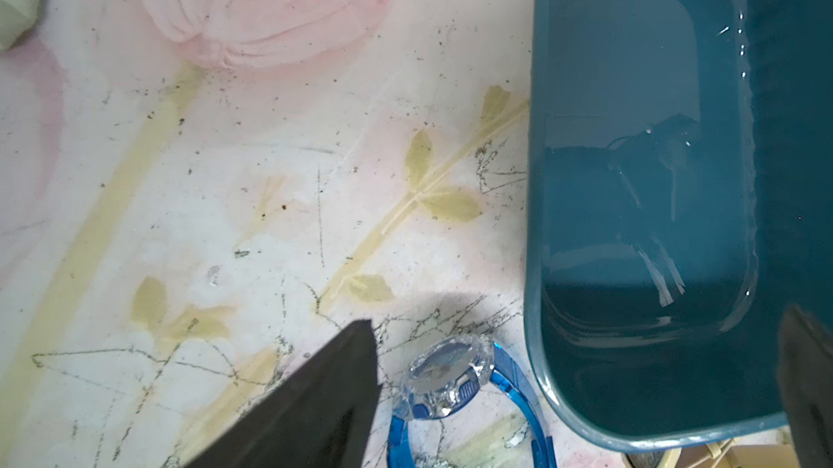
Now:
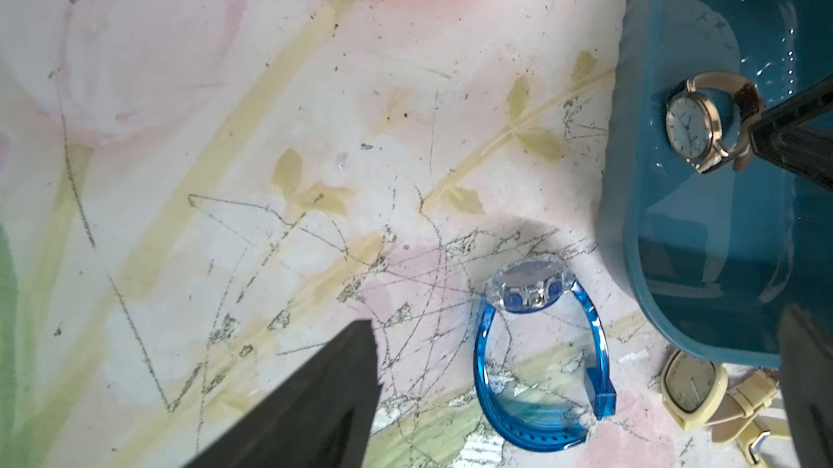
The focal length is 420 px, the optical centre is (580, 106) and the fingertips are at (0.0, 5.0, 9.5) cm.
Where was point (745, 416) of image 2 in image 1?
[713, 457]
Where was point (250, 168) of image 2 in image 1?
[102, 309]
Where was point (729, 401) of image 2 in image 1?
[693, 450]
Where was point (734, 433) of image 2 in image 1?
out of view
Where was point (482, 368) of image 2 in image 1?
out of view
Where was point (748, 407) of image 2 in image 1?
[715, 447]
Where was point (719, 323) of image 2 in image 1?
[668, 382]
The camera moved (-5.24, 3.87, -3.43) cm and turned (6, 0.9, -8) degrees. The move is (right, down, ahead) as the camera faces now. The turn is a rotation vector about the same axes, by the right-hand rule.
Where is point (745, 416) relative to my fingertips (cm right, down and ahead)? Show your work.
In image 1: (713, 457)
Lens distortion: small
Without the rotation = (713, 457) rotated by (-6, -0.9, 8) degrees = (661, 554)
Parallax in y = 554 − 416 = 138 px
Pixels from centre = 554 − 106 = 448 px
Depth = (focal length × move down − pixels from centre × move ahead) / parallax = (420 × 3.87 − 448 × (-3.43)) / 138 = (1625.4 − (-1536.64)) / 138 = 3162.04 / 138 = 22.9 cm
Right of the camera ≈ 9.1 cm
Down from the camera ≈ 15.9 cm
From the fingertips = (right, down, depth) − fingertips = (9.1, 15.9, 22.9) − (0.0, 5.0, 9.5) = (9.1, 10.9, 13.4) cm
Is that point where the fingertips would close? no
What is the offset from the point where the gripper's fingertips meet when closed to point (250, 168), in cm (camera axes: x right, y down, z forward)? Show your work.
In image 1: (102, 309)
Lens distortion: small
Without the rotation = (102, 309) rotated by (-6, -0.9, 8) degrees = (33, 295)
Parallax in x = 33 − 250 = -217 px
Pixels from centre = 33 − 580 = -547 px
Depth = (focal length × move right − pixels from centre × move ahead) / parallax = (420 × (-5.24) − (-547) × (-3.43)) / (-217) = (-2200.8 − 1876.21) / (-217) = -4077.01 / (-217) = 18.8 cm
Right of the camera ≈ -14.8 cm
Down from the camera ≈ 2.6 cm
From the fingertips = (right, down, depth) − fingertips = (-14.8, 2.6, 18.8) − (0.0, 5.0, 9.5) = (-14.8, -2.4, 9.3) cm
Is that point where the fingertips would close? no
